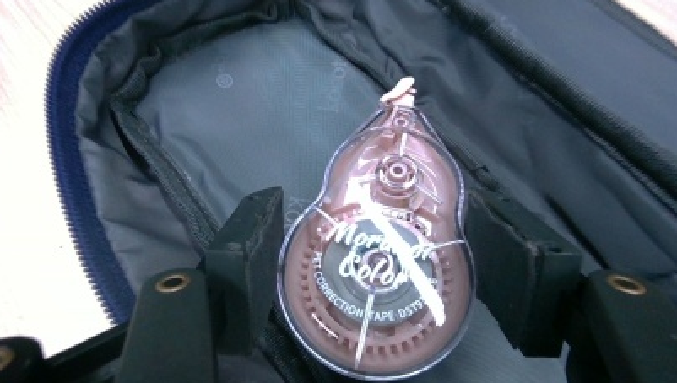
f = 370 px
how far between the spot at <196, 44> and the spot at <595, 21>
Measure in centimetres. Digits only.

16.5

Distance between the spot at <551, 51> and the spot at <140, 252> please
Measure in centimetres. Digits only.

14.6

Is the spot at <242, 61> nearer the camera than the spot at <140, 252>, or is it the reverse?

spot at <140, 252>

What's the z-distance of the spot at <595, 21> from the camera? Measure in centimetres. Digits only.

14.5

Estimate, in the real 3D scene, the distance from the spot at <353, 71> to the spot at <495, 216>. Measure in centimetres. Digits only.

10.3

Depth estimate for the spot at <196, 44>, please. Measure in centimetres. Digits only.

15.8

Depth of the spot at <495, 216> from the viewer? Measure in centimetres. Digits only.

8.2

Which object lies further away from the lens, the spot at <353, 71> or the spot at <551, 51>?

spot at <353, 71>

